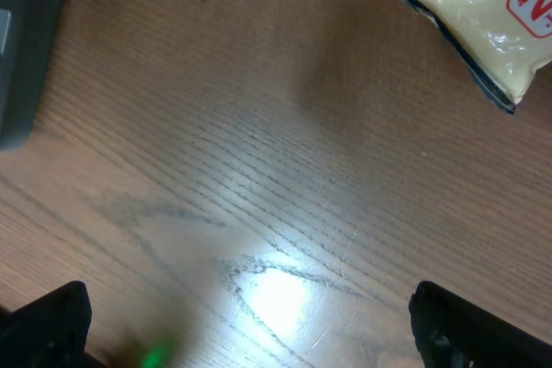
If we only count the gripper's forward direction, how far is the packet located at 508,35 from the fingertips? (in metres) 0.074 metres.
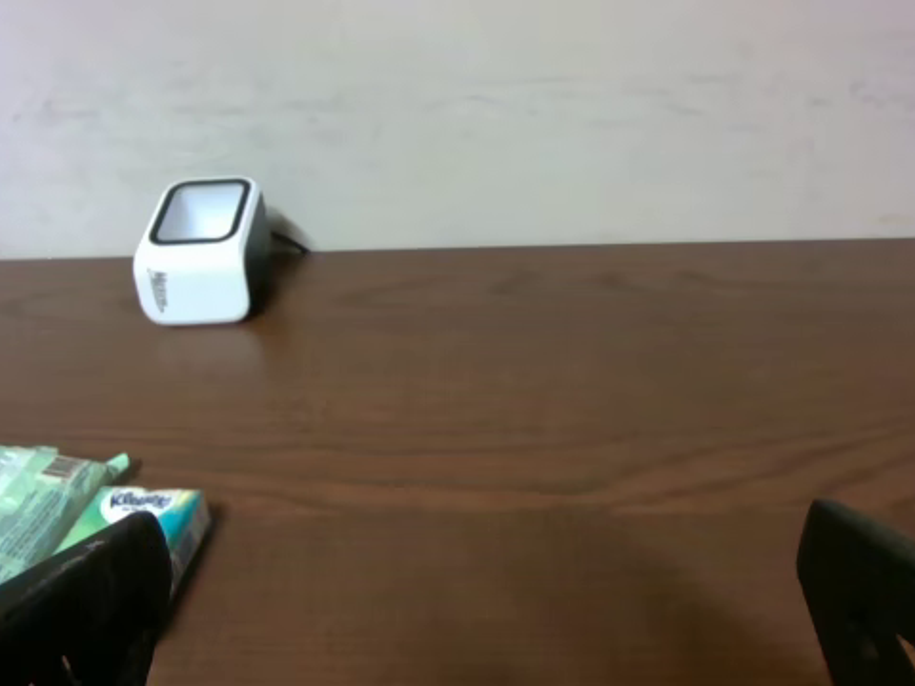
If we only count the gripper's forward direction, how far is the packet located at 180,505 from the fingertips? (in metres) 0.159 metres.
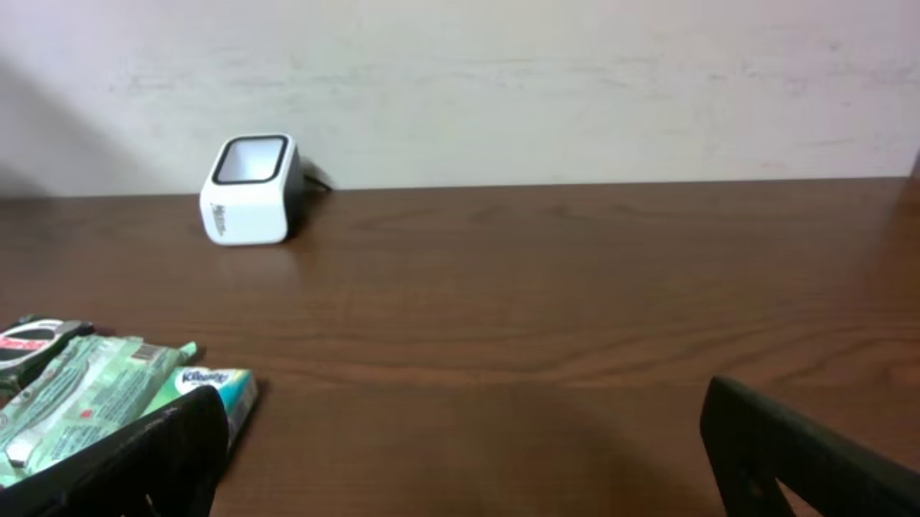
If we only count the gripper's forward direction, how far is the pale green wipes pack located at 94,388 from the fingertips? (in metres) 0.152 metres.
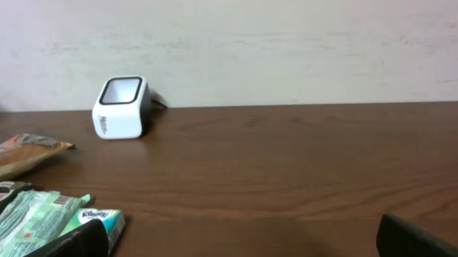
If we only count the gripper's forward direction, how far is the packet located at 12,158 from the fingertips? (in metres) 0.260 metres.
